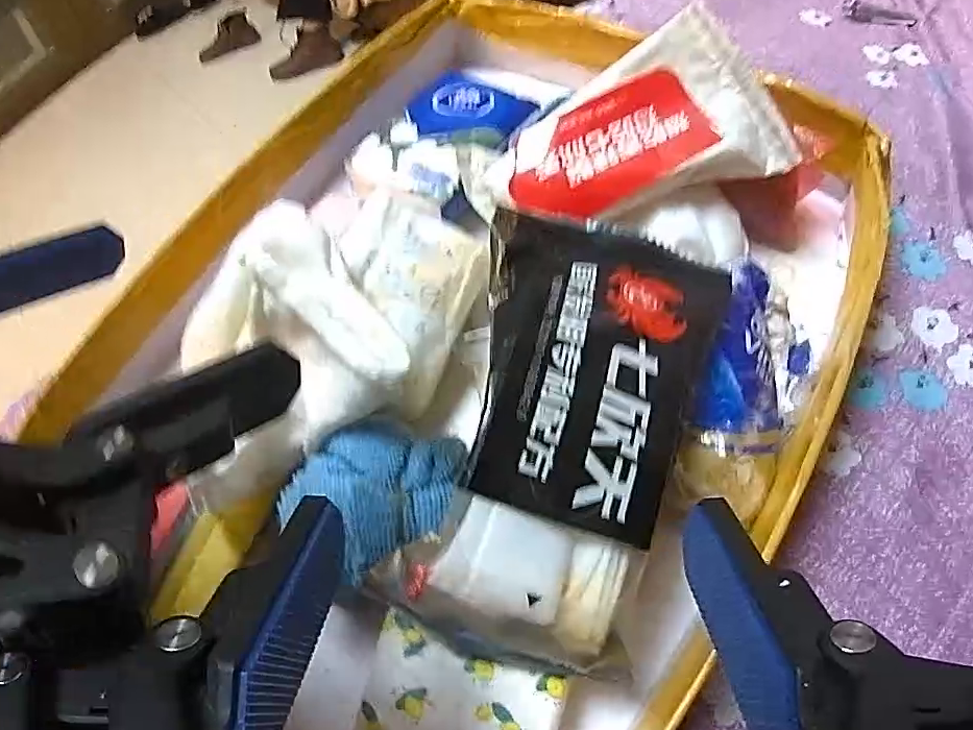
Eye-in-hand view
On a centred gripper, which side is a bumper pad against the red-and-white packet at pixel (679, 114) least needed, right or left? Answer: Left
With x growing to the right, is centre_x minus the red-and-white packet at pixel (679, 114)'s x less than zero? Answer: Yes
